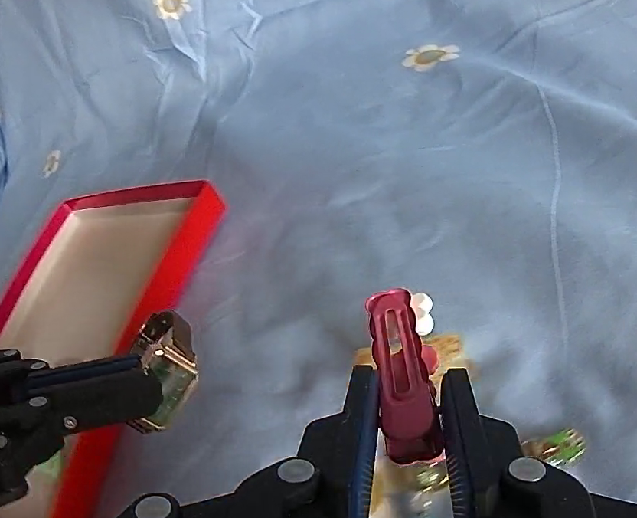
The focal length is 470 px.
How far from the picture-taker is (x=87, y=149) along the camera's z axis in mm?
593

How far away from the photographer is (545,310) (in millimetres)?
174

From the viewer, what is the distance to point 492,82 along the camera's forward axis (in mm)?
276

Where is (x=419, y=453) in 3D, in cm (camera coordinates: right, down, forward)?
(2.5, 5.0, 11.2)

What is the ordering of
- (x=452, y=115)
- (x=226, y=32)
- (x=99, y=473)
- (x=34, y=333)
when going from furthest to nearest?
1. (x=226, y=32)
2. (x=34, y=333)
3. (x=452, y=115)
4. (x=99, y=473)

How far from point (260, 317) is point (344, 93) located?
194 millimetres

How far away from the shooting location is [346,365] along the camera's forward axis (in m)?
0.21

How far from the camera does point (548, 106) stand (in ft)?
0.78

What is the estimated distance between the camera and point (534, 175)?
8.44 inches

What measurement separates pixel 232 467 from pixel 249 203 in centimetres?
19.0

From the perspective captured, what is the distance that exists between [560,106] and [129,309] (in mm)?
306

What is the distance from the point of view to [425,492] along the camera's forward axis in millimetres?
156

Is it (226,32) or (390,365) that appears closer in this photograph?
(390,365)

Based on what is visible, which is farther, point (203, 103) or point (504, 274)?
point (203, 103)

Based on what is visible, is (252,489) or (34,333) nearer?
(252,489)

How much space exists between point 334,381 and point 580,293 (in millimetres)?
113

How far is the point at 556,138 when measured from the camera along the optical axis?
22.3 cm

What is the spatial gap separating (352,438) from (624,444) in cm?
10.6

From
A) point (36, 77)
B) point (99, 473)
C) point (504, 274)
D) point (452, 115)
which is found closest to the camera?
point (504, 274)

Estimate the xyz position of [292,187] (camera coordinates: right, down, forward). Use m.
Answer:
(-0.018, -0.048, 0.314)

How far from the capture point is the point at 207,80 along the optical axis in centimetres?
50.1

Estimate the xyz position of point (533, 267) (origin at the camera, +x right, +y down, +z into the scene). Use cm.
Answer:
(9.1, 0.4, 18.6)

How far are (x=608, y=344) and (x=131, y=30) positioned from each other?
59.6 cm
